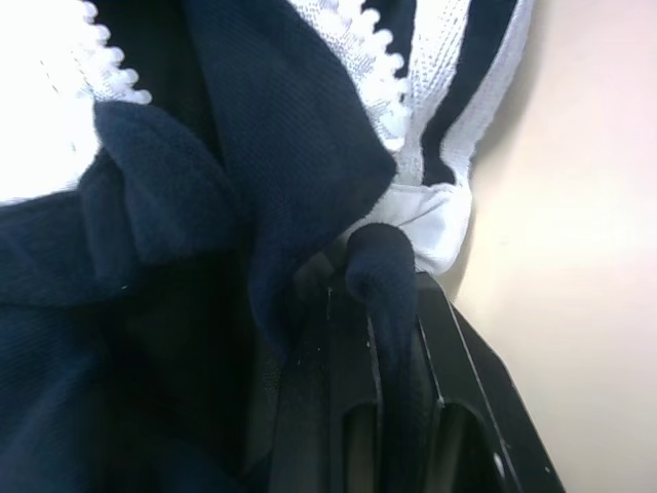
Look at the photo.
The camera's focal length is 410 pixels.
Q1. Can you tell how far the white zipper teeth at pixel (370, 62) is from the camera?
A1. 8.1 cm.

Q2. Can you tell how far the surface at (126, 207) is from the camera?
A2. 6.6 cm.

Q3. Can you tell how far the surface at (26, 373) is from the camera?
A3. 6.7 cm.

